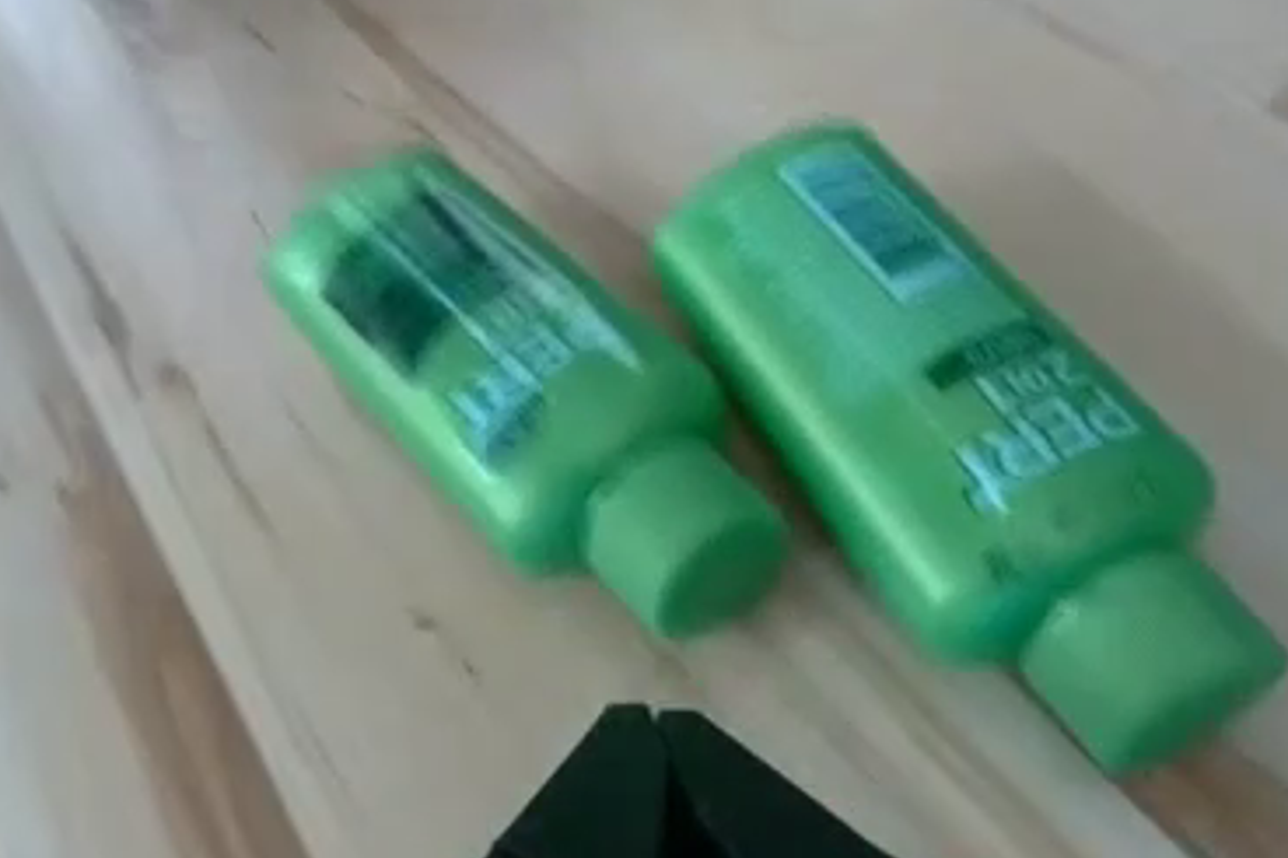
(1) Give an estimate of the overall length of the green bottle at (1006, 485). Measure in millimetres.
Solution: about 96 mm
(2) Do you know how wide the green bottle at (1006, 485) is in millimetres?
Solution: about 38 mm
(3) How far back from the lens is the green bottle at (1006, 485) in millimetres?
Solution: about 125 mm
